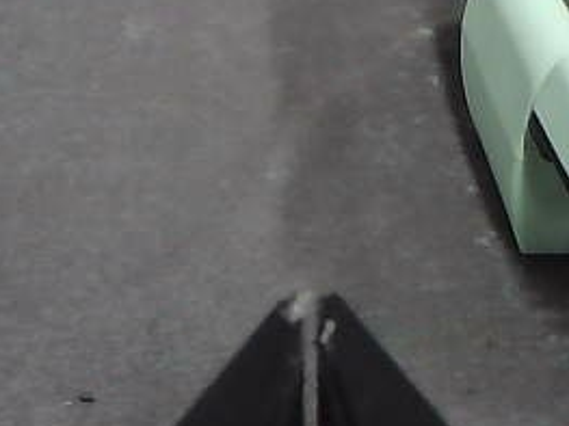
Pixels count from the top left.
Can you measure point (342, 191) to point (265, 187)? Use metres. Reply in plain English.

The estimated distance from point (265, 187) to point (342, 191) is 0.026 metres.

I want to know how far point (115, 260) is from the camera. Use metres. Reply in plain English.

Point (115, 260) appears at a camera distance of 0.299 metres.

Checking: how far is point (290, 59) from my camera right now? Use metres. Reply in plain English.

The camera sees point (290, 59) at a depth of 0.392 metres.

